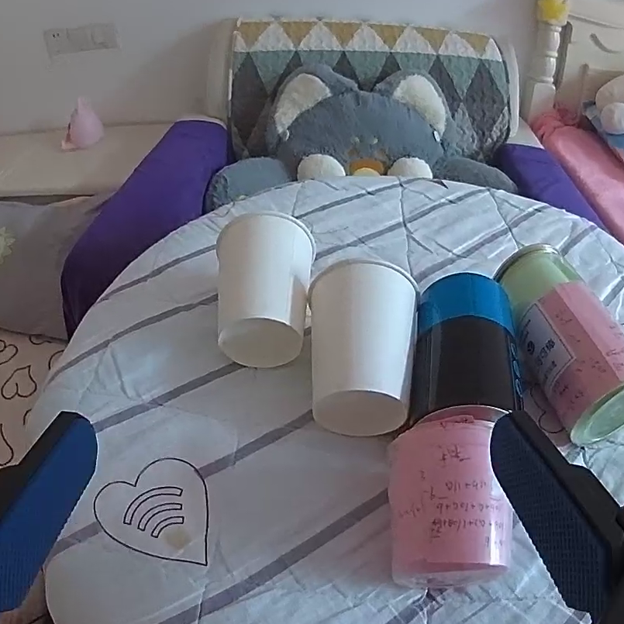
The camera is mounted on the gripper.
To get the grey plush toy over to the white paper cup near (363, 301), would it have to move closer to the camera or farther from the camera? Closer.
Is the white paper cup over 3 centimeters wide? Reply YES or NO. YES.
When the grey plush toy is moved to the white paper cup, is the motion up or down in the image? Down.
